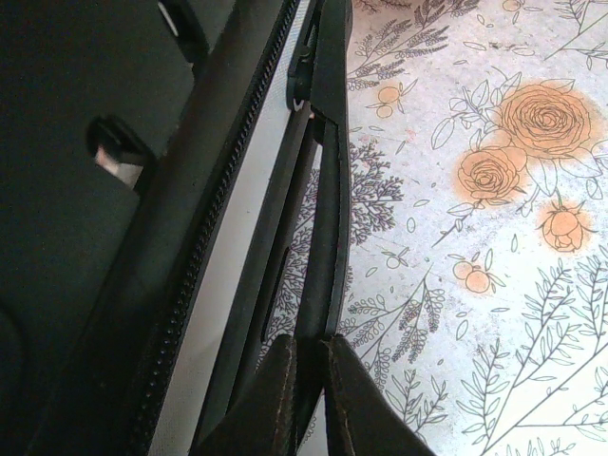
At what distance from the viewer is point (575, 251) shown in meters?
0.156

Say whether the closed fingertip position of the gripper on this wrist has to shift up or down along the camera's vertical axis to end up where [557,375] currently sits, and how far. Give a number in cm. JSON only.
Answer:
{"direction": "down", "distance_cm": 2.5}

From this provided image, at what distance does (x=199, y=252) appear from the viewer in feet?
0.250

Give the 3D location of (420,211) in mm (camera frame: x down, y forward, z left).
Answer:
(-7, 175, -55)

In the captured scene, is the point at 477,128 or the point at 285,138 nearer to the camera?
the point at 285,138

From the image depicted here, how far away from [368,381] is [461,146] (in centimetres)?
14.8

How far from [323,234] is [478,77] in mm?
151

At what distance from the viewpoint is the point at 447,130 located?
0.186 metres

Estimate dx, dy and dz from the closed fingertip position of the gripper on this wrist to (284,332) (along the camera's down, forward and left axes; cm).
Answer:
(1.4, 7.2, 1.1)

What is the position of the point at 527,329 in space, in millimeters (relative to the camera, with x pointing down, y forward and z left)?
(42, 149, -91)

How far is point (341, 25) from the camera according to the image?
0.119 meters

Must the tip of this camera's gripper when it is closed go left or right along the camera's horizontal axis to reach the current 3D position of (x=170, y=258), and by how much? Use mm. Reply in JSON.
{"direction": "left", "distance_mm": 26}

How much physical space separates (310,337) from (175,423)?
0.035 metres

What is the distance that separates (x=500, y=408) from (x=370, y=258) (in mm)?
77

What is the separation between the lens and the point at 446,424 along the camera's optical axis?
14.3 cm

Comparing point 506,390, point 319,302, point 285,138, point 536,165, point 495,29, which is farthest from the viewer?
point 495,29

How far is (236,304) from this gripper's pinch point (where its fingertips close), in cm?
2.4

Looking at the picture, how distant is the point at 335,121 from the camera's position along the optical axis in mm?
112

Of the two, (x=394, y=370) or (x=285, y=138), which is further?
(x=394, y=370)

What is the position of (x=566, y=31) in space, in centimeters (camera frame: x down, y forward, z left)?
(-10.3, 19.3, -13.8)

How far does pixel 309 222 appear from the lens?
183 millimetres

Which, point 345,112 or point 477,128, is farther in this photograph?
point 477,128

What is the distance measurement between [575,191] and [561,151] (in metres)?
0.021

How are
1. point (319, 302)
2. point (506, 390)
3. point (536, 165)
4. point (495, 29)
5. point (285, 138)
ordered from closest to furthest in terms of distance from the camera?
1. point (319, 302)
2. point (285, 138)
3. point (506, 390)
4. point (536, 165)
5. point (495, 29)

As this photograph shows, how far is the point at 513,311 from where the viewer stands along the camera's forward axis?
0.501 feet

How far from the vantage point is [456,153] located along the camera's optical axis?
0.595 ft

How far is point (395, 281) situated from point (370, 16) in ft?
0.528
